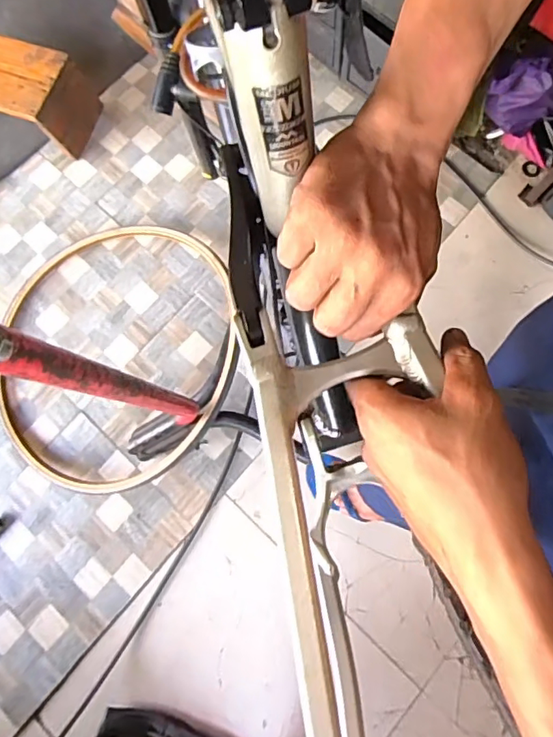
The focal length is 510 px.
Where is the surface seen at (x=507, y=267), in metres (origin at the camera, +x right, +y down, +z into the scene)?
(0.616, -0.273, 1.290)

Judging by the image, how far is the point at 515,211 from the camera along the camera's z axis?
1.30 m

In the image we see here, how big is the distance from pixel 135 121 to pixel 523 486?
1515 millimetres

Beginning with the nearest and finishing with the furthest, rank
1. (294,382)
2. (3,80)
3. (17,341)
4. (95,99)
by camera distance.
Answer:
(294,382)
(17,341)
(3,80)
(95,99)

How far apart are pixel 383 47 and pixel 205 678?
1492 millimetres

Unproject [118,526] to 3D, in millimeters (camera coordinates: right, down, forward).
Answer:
(-357, 345, 1308)

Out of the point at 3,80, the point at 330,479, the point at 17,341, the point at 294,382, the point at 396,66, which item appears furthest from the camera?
the point at 3,80

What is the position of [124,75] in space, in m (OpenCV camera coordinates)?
(-0.453, -0.881, 1.447)

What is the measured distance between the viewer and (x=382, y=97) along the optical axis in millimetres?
253

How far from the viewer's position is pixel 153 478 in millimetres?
1236

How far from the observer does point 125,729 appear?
1263 mm

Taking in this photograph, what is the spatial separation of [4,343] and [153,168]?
1.14 metres

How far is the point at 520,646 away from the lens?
0.23 meters

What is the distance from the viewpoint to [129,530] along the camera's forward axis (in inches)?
51.23

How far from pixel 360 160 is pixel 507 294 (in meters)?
1.17

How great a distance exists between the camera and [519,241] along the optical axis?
1.29m

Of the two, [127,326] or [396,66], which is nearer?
[396,66]

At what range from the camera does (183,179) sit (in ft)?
4.58

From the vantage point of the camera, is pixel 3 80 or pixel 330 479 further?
pixel 3 80

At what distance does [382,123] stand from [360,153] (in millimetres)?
21

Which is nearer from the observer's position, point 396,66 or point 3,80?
point 396,66

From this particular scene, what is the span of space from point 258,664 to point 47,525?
575 millimetres

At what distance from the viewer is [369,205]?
0.26 m
